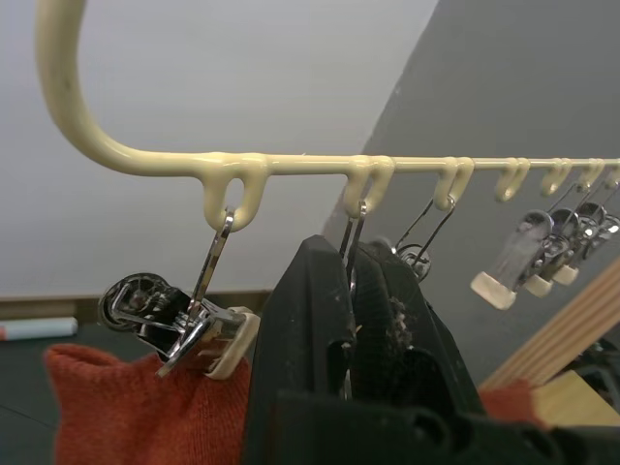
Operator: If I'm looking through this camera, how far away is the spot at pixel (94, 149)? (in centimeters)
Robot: I'd estimate 7.5 cm.
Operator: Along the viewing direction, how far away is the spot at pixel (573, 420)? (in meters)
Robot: About 0.337 m.
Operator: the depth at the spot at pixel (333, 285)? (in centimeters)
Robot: Approximately 7.4 cm.
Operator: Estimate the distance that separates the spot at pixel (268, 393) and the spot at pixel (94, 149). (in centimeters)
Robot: Roughly 5.7 cm.
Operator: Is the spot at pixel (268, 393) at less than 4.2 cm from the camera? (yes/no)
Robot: no
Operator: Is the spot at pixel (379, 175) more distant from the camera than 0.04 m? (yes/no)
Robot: yes
